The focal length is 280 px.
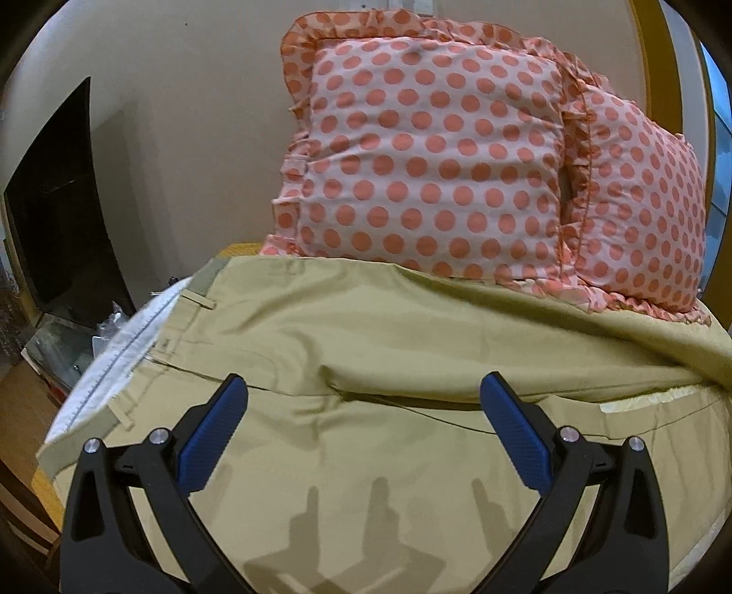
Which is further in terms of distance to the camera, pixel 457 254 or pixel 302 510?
pixel 457 254

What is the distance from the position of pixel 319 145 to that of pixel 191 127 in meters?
0.366

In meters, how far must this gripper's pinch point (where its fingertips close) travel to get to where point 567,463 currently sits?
0.097

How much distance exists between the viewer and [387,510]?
0.146 m

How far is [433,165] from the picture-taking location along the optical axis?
1.120 ft

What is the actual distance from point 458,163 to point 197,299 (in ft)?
1.287

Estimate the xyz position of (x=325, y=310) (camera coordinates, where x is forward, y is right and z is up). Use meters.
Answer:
(0.335, -0.049, -0.013)

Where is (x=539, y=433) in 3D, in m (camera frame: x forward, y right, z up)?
(0.067, 0.053, -0.041)

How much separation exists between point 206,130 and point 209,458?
64.2 cm

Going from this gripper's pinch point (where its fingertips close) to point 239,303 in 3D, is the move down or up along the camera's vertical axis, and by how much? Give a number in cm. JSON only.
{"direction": "up", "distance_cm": 3.0}

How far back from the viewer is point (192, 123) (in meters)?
0.443

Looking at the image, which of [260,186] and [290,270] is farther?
[260,186]

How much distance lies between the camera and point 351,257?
40.8 cm

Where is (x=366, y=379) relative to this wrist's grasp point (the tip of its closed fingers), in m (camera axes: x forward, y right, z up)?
(0.084, 0.000, -0.028)

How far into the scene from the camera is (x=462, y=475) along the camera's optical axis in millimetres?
165

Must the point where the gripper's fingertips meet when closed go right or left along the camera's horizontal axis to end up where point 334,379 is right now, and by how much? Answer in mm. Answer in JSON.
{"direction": "left", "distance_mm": 26}

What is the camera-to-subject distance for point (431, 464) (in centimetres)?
17.4

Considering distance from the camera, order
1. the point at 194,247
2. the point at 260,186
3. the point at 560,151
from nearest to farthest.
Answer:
the point at 560,151
the point at 260,186
the point at 194,247

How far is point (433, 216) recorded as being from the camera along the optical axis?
360mm

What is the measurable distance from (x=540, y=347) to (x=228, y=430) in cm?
30.1

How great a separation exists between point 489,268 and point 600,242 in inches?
9.00

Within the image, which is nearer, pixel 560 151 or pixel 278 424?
pixel 278 424

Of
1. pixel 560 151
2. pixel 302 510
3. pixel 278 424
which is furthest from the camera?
pixel 560 151

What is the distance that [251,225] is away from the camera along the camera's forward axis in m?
0.560

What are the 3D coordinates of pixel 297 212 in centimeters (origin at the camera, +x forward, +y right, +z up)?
(44.3, -11.5, 14.6)

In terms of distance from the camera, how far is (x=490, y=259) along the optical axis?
36.6 centimetres

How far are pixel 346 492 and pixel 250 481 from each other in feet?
0.228
